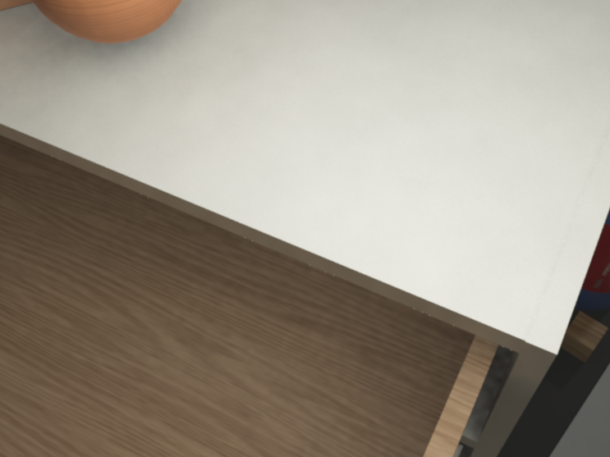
I'd like the distance from the camera to the block located at 583,336. (in cm)

70.4 centimeters

For point 23,42 and point 574,328, whose distance to the camera is larger?

point 574,328

Point 457,206: more than 10 centimeters from the lens or not? (Y/N)

Y

Q: distance between point 584,307 and the block located at 583,336? (in cm)

5.7 centimeters

Which of the two, point 584,307 or point 573,244, is further from the camera?

point 584,307

